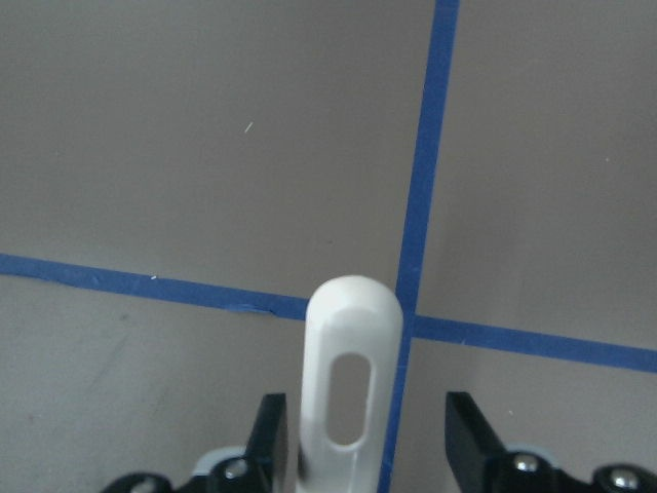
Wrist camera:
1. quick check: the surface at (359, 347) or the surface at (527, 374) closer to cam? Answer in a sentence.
Of the two, the surface at (359, 347) and the surface at (527, 374), the one nearest the camera is the surface at (359, 347).
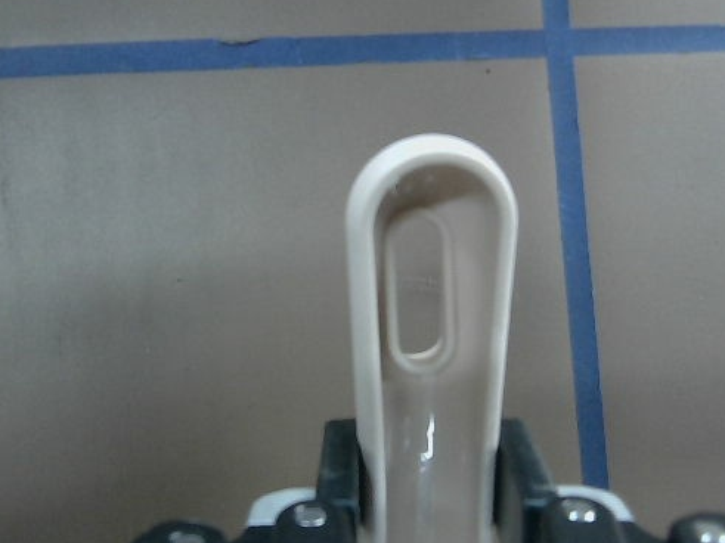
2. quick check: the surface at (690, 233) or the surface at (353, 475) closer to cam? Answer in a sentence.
Of the two, the surface at (690, 233) and the surface at (353, 475), the one nearest the camera is the surface at (353, 475).
